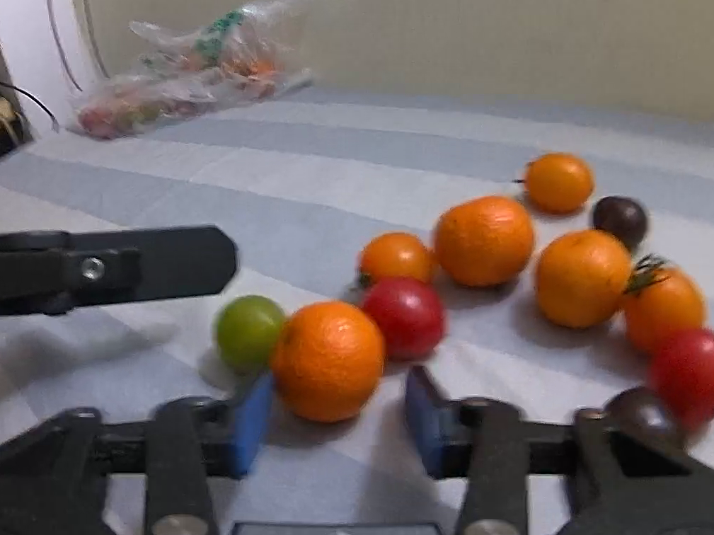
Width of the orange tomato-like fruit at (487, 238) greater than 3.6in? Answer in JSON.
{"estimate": false}
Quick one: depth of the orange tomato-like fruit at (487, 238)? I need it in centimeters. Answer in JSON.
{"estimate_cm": 19.5}
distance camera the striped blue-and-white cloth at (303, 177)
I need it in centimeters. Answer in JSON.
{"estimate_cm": 34.6}
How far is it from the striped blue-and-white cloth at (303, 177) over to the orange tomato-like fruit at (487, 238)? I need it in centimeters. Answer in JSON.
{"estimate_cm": 17.5}
